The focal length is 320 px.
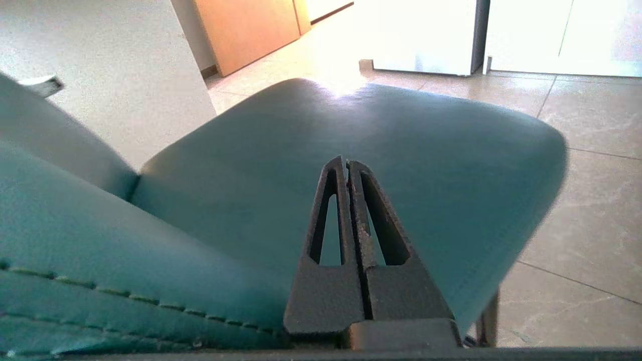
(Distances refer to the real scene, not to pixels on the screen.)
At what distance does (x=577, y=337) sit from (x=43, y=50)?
1.547m

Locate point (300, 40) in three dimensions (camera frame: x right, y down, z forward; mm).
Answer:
(-226, -1293, 2927)

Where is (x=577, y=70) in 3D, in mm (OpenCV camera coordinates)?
(1192, -525, 1508)

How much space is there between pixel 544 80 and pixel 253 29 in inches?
81.69

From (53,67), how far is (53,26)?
114 mm

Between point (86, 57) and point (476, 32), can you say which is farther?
point (476, 32)

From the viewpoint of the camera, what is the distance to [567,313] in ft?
2.390

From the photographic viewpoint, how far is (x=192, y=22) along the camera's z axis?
218.7 centimetres

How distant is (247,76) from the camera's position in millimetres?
2413

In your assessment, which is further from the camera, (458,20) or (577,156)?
(458,20)

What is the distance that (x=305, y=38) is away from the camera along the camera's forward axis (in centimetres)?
295.1

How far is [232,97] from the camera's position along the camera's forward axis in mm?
2150

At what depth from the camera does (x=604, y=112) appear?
4.108 ft

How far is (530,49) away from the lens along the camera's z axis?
5.184ft

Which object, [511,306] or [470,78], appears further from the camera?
[470,78]

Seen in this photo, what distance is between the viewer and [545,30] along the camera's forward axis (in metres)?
1.497

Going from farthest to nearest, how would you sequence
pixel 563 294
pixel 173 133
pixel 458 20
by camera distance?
pixel 458 20 > pixel 173 133 > pixel 563 294

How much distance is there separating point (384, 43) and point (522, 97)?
85.4 centimetres

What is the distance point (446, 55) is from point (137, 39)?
1.507 meters

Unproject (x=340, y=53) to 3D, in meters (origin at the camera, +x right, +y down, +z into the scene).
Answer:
(0.116, -0.964, 2.418)

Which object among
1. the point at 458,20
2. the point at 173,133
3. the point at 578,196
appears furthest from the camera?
the point at 458,20

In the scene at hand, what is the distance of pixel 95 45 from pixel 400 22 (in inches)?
59.03

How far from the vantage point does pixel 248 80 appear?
2349 millimetres
